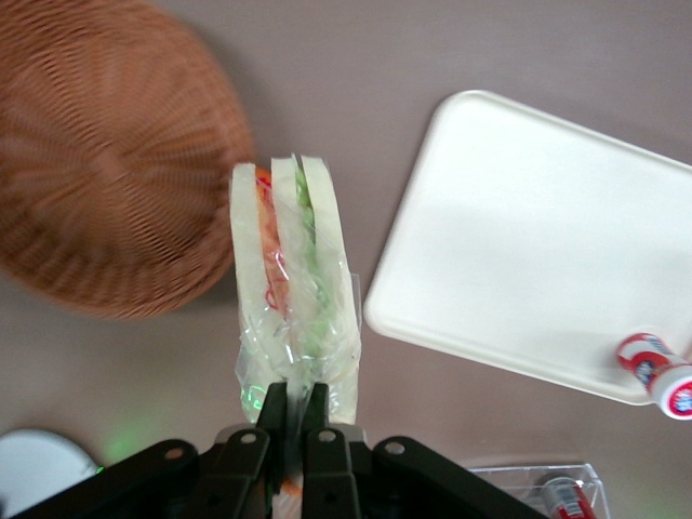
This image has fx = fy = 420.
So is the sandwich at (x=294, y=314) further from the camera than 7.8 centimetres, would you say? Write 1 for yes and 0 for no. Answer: 1
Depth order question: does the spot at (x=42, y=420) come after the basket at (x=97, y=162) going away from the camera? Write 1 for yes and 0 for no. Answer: 1
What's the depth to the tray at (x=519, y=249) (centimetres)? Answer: 44.2 centimetres
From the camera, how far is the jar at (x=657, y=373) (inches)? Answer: 17.0 inches
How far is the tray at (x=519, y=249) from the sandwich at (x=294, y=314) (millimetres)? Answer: 334 millimetres
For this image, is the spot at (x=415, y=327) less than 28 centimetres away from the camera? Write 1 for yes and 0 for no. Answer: 0
